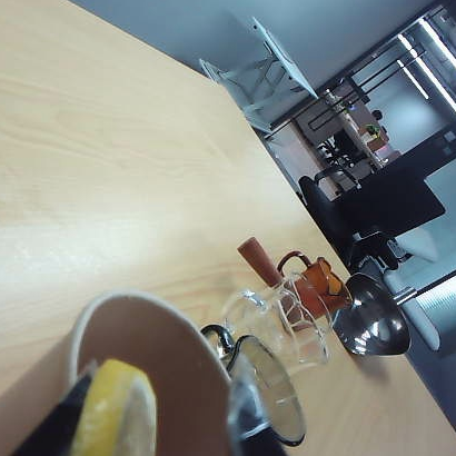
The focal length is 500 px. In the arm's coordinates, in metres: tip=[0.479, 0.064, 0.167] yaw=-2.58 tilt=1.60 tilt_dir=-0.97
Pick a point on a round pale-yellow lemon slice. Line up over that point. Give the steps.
Round pale-yellow lemon slice: pixel (115, 418)
Where the gripper would land: (148, 407)
Offset right in the image ≈ -0.008 m
Offset up in the image ≈ -0.009 m
Image right, in the arm's axes = (cos(yaw), sin(yaw)) = (cos(-2.58), sin(-2.58)) = (-0.846, -0.533)
Image up, in the arm's axes = (-sin(yaw), cos(yaw)) = (0.533, -0.846)
Move = offset right · image right + offset up · image up = -0.008 · (-0.846, -0.533) + (-0.009) · (0.533, -0.846) = (0.002, 0.012) m
Goal = tip + move = (0.479, 0.064) + (0.002, 0.012) = (0.481, 0.076) m
Distance to move = √(0.002² + 0.012²) = 0.012 m
Lined up already (within 0.02 m)? 0.012 < 0.02, so yes
